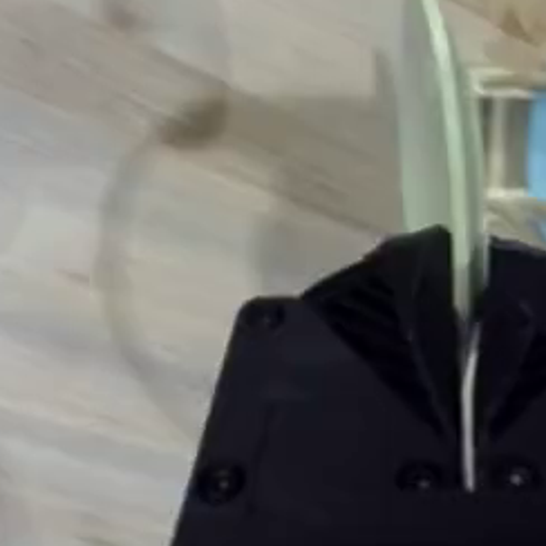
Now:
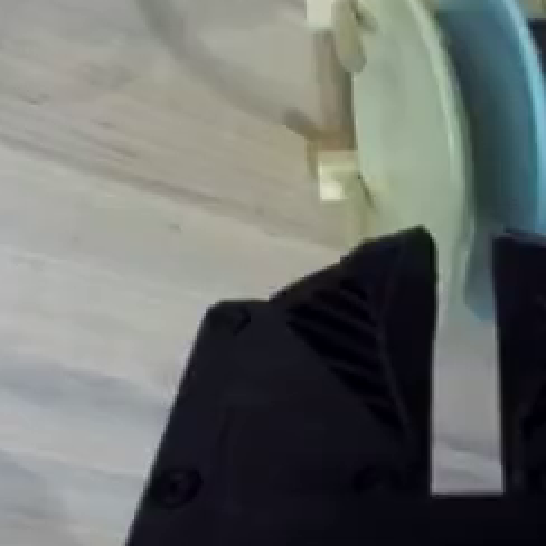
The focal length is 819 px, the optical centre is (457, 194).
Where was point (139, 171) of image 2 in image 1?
[333, 203]
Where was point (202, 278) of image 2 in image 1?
hidden
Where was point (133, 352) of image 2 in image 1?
hidden
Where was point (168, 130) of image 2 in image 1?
[358, 173]
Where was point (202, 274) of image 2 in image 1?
hidden
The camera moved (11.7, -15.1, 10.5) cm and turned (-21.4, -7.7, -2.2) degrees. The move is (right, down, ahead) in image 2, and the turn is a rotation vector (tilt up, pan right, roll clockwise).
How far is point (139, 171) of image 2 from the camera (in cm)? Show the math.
Match in image 1: (333, 203)
Lens distortion: small
Corrected for the turn = (333, 203) rotated by (21.4, 7.7, 2.2) degrees = (446, -118)
Shift in x = 446 - 139 = 307 px
Pixels from centre = 446 - 457 = -11 px
Depth = (focal length * move right - pixels from centre * move ahead) / shift = (819 * 11.7 - (-11) * 10.5) / 307 = (9582.3 - (-115.5)) / 307 = 9697.8 / 307 = 31.6 cm
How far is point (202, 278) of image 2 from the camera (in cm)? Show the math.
Match in image 1: hidden, so can't triangulate
Depth by eye ≈ 34.1 cm
